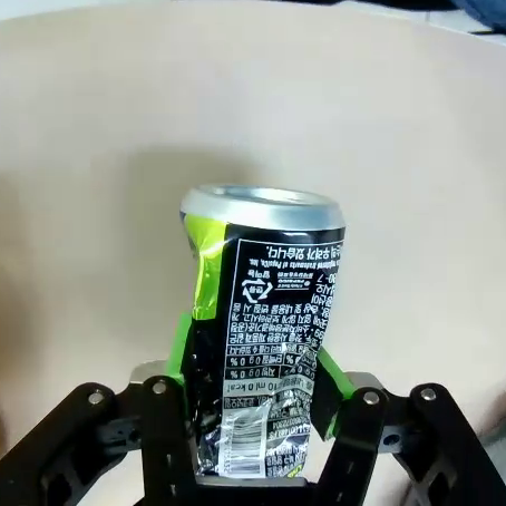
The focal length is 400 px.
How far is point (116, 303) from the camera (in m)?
0.177
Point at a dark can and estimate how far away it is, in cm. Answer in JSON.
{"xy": [265, 244], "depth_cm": 10.4}
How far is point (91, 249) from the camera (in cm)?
16.7
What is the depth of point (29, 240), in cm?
15.9
